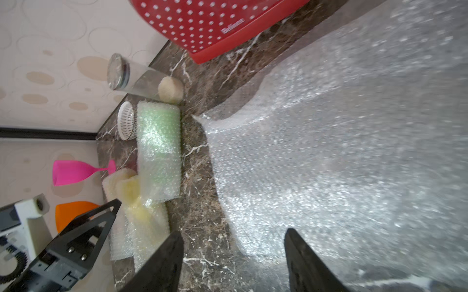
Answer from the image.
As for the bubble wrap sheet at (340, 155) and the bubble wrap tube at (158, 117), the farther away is the bubble wrap tube.
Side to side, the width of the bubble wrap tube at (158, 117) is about 9.6 cm.
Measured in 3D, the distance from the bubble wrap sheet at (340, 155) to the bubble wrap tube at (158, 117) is 36.5 cm.
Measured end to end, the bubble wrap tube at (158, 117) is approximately 22.0 cm.
